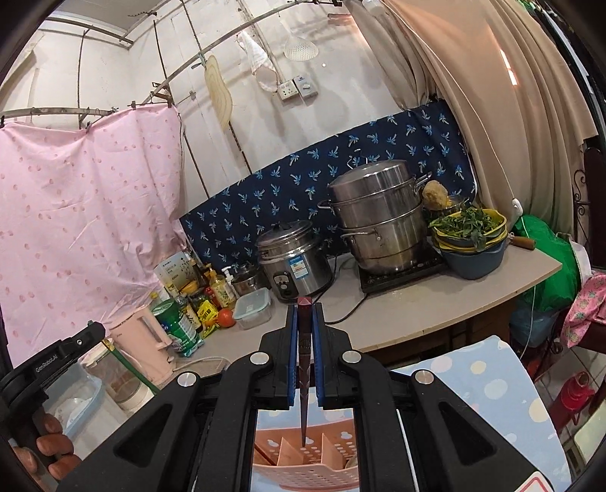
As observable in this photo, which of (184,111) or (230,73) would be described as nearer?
(230,73)

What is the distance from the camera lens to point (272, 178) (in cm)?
100.0

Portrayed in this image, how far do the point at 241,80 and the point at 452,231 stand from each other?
119.1 centimetres

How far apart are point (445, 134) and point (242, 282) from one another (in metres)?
1.10

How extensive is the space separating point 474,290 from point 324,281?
53.0 cm

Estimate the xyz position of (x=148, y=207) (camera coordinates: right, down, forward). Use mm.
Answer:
(-733, -222, 912)

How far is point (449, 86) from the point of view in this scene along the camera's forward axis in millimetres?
613

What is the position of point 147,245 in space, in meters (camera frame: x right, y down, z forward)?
(-0.737, -0.041, 0.928)

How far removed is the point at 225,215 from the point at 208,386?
1.13 m

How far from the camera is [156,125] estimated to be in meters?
0.91

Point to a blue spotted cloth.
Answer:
(488, 382)

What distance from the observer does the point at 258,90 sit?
3.160ft

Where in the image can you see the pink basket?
(303,458)

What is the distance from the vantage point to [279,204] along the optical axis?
1.04m

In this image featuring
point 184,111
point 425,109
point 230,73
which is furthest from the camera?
point 184,111

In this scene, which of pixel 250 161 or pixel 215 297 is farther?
pixel 250 161

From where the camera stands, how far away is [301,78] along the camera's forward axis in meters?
0.89

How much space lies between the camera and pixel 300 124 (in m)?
1.01

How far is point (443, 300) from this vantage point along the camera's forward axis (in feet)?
1.76

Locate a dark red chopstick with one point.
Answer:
(304, 378)
